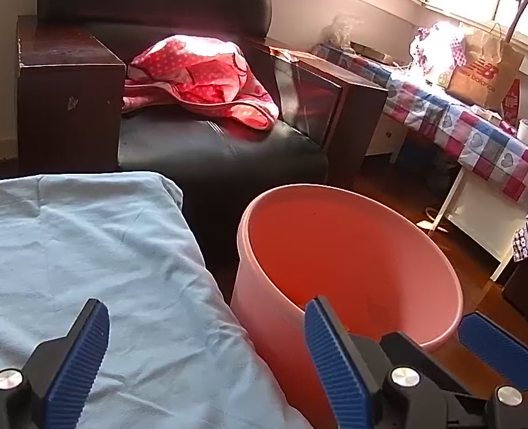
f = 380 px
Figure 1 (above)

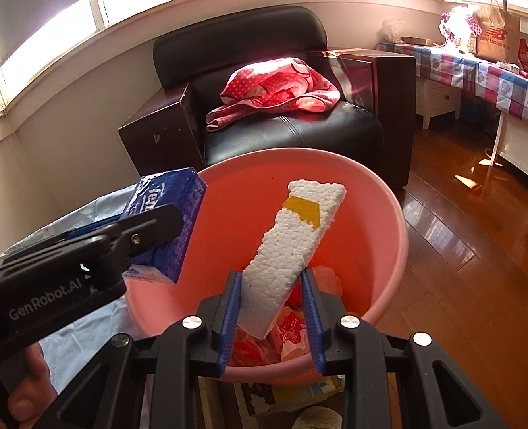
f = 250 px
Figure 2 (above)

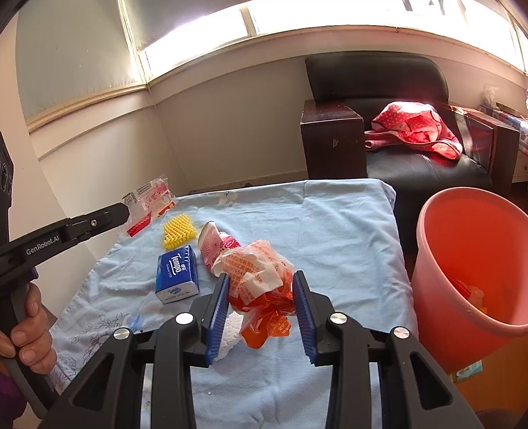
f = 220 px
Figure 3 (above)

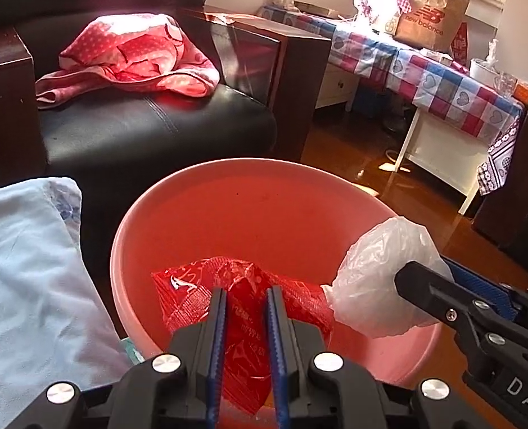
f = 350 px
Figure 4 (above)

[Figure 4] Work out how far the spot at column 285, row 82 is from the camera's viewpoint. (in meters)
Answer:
Approx. 0.808 m
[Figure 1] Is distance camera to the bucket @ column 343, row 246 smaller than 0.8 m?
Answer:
Yes
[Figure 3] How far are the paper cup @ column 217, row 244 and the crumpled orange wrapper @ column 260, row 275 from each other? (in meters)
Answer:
Approx. 0.155 m
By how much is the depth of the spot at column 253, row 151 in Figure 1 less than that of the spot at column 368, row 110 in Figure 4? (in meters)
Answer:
1.071 m
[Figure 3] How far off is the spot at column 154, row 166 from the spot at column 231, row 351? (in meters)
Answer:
Approx. 1.338 m
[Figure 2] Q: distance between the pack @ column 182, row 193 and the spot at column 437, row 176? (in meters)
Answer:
Approx. 1.148 m
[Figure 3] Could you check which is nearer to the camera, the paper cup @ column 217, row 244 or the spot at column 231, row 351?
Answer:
The spot at column 231, row 351
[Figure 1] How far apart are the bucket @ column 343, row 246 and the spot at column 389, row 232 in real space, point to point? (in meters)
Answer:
Approx. 0.058 m
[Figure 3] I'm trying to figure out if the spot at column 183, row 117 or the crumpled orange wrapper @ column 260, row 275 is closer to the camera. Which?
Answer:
The crumpled orange wrapper @ column 260, row 275
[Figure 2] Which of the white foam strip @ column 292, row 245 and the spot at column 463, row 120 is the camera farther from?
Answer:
The spot at column 463, row 120
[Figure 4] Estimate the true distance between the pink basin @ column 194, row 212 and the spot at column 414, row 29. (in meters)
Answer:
Approx. 1.638 m
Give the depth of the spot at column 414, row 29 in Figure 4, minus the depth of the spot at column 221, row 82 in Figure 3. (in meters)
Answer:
0.298 m
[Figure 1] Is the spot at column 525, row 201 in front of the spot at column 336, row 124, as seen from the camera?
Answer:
No
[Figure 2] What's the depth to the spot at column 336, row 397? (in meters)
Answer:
Approx. 0.436 m
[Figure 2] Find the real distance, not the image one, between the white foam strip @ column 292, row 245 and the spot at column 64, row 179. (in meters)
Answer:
Approx. 1.615 m
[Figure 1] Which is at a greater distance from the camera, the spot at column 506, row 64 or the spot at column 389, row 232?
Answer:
The spot at column 506, row 64
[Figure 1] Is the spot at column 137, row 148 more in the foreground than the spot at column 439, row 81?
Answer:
Yes
